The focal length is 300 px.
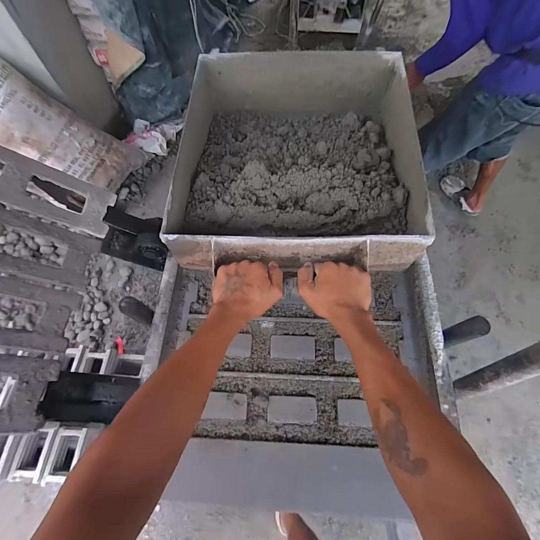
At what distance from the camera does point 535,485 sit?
116.8cm

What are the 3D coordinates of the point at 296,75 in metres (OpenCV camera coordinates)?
(0.066, -0.486, 0.744)

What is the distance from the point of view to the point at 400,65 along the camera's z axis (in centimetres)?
67.1

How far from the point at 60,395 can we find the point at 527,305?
6.037ft

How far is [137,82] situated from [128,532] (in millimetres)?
2367

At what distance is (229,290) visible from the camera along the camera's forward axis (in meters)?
0.465

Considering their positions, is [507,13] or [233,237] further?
[507,13]

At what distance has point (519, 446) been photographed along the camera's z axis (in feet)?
3.920

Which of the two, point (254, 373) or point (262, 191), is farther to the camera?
point (262, 191)

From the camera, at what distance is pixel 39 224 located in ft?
1.533

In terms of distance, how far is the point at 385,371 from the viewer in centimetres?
36.4

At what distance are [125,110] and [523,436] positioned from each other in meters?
2.874

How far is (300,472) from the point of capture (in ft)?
4.042

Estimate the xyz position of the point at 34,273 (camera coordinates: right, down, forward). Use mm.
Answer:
(-350, 5, 442)

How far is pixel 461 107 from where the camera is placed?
1053mm

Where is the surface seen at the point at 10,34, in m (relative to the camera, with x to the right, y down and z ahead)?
(-1.250, -1.136, 1.437)

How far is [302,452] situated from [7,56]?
233.9 centimetres

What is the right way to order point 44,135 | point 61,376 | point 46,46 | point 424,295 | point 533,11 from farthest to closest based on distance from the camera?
point 46,46, point 44,135, point 533,11, point 424,295, point 61,376

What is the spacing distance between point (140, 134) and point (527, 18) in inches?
75.29

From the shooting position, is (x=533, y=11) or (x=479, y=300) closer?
(x=533, y=11)

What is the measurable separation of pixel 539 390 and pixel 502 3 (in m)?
1.390

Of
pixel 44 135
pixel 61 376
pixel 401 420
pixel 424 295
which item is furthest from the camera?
pixel 44 135

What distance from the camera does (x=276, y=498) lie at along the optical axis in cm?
119.2
